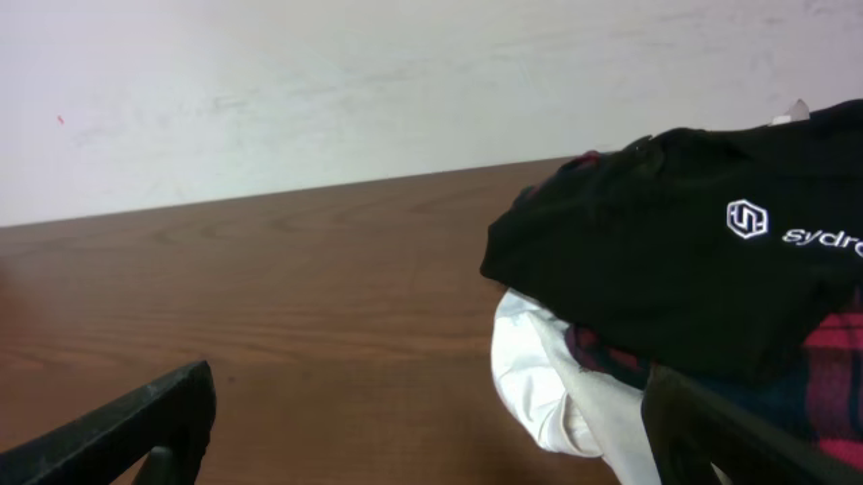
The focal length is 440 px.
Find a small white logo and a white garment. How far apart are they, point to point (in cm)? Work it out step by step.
Small white logo: pixel (747, 216), depth: about 24.3 cm
White garment: pixel (576, 408), depth: about 24.7 cm
Difference across the image: about 14.5 cm
Depth difference = 24.7 - 24.3 = 0.4 cm
Straight-line distance = sqrt(difference across the image^2 + depth difference^2) = sqrt(14.5^2 + 0.4^2) = 14.5 cm
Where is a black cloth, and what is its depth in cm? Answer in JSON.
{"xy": [615, 244], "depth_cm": 27.0}
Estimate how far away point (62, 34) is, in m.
0.605
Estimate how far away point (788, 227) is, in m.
0.231
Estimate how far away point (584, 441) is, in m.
0.234
